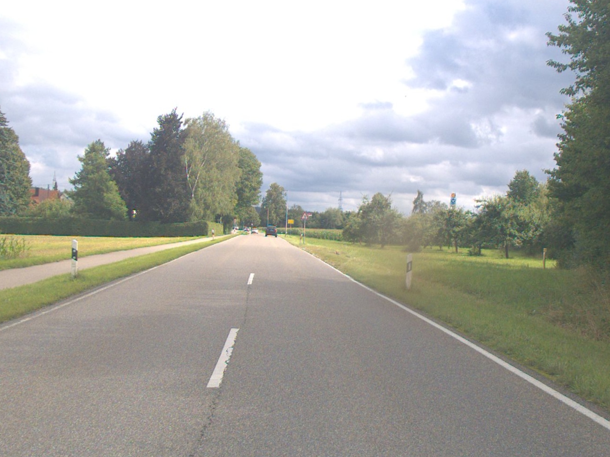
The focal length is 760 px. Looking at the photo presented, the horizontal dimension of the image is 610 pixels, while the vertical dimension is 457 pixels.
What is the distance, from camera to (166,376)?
304 inches

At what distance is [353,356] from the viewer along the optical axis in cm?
888

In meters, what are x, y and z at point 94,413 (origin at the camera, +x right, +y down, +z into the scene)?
(-1.72, 1.43, 6.22)

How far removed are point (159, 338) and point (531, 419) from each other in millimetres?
5482

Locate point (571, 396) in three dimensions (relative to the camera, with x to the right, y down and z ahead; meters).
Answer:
(2.44, 1.47, 6.92)

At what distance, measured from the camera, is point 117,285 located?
17.6m

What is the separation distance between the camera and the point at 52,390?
23.2 ft

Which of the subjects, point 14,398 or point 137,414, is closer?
point 137,414

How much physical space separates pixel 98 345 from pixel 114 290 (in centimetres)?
739

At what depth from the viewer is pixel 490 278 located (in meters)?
23.0

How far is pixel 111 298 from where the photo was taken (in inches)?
599

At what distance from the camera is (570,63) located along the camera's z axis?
17.9m

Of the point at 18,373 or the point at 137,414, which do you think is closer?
the point at 137,414

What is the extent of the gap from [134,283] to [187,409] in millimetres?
12400

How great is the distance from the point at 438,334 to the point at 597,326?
10.7ft

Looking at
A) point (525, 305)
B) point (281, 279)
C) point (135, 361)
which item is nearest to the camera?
point (135, 361)

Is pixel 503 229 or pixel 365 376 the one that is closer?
pixel 365 376

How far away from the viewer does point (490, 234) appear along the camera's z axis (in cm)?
7422

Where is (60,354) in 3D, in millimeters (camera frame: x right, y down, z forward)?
(-2870, 1413, 8962)

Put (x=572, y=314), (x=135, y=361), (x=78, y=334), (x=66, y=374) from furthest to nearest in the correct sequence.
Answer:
(x=572, y=314) > (x=78, y=334) > (x=135, y=361) > (x=66, y=374)

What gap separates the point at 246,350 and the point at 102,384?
7.48 ft

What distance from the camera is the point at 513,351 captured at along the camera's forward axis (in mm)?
9464

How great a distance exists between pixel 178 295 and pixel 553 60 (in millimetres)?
10088
